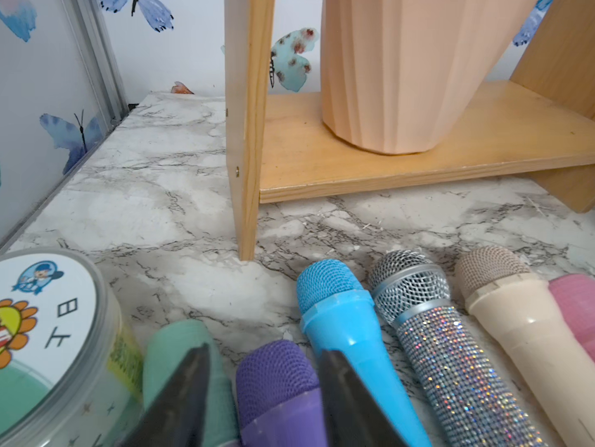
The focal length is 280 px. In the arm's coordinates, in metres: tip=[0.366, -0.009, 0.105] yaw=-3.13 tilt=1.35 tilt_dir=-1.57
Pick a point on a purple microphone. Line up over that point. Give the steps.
Purple microphone: pixel (279, 401)
Going straight down, the gripper lands at: (261, 413)
Gap right in the image ≈ 0.009 m
Gap up in the image ≈ 0.004 m
Image right, in the arm's axes = (cos(yaw), sin(yaw)) = (cos(-3.13), sin(-3.13)) = (-1.000, -0.012)
Image up, in the arm's axes = (-sin(yaw), cos(yaw)) = (0.012, -1.000)
Move = gap right × image right + gap up × image up = 0.009 × (-1.000, -0.012) + 0.004 × (0.012, -1.000) = (-0.009, -0.004) m
Goal = tip + move = (0.366, -0.009) + (-0.009, -0.004) = (0.357, -0.013) m
Length of the move = √((-0.009)² + (-0.004)²) = 0.010 m
Lined up before moving (within 0.02 m)? 0.010 < 0.02, so yes
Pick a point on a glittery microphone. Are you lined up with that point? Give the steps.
Glittery microphone: pixel (480, 414)
Going straight down, the gripper lands at: (261, 413)
Gap right in the image ≈ 0.111 m
Gap up in the image ≈ 0.003 m
Image right, in the arm's axes = (cos(yaw), sin(yaw)) = (cos(-3.13), sin(-3.13)) = (-1.000, -0.012)
Image up, in the arm's axes = (-sin(yaw), cos(yaw)) = (0.012, -1.000)
Move = gap right × image right + gap up × image up = 0.111 × (-1.000, -0.012) + 0.003 × (0.012, -1.000) = (-0.111, -0.004) m
Goal = tip + move = (0.366, -0.009) + (-0.111, -0.004) = (0.255, -0.013) m
Length of the move = √((-0.111)² + (-0.004)²) = 0.111 m
Lined up (within 0.02 m)? 0.111 ≥ 0.02, so no
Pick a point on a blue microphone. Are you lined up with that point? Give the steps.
Blue microphone: pixel (340, 325)
Going straight down, the gripper lands at: (261, 413)
Gap right in the image ≈ 0.046 m
Gap up in the image ≈ 0.042 m
Image right, in the arm's axes = (cos(yaw), sin(yaw)) = (cos(-3.13), sin(-3.13)) = (-1.000, -0.012)
Image up, in the arm's axes = (-sin(yaw), cos(yaw)) = (0.012, -1.000)
Move = gap right × image right + gap up × image up = 0.046 × (-1.000, -0.012) + 0.042 × (0.012, -1.000) = (-0.045, -0.043) m
Goal = tip + move = (0.366, -0.009) + (-0.045, -0.043) = (0.321, -0.052) m
Length of the move = √((-0.045)² + (-0.043)²) = 0.062 m
Lined up (within 0.02 m)? 0.062 ≥ 0.02, so no
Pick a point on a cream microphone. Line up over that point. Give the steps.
Cream microphone: pixel (513, 306)
Going straight down, the gripper lands at: (261, 413)
Gap right in the image ≈ 0.160 m
Gap up in the image ≈ 0.054 m
Image right, in the arm's axes = (cos(yaw), sin(yaw)) = (cos(-3.13), sin(-3.13)) = (-1.000, -0.012)
Image up, in the arm's axes = (-sin(yaw), cos(yaw)) = (0.012, -1.000)
Move = gap right × image right + gap up × image up = 0.160 × (-1.000, -0.012) + 0.054 × (0.012, -1.000) = (-0.159, -0.056) m
Goal = tip + move = (0.366, -0.009) + (-0.159, -0.056) = (0.207, -0.065) m
Length of the move = √((-0.159)² + (-0.056)²) = 0.169 m
Lined up before moving (within 0.02 m)? 0.169 ≥ 0.02, so no
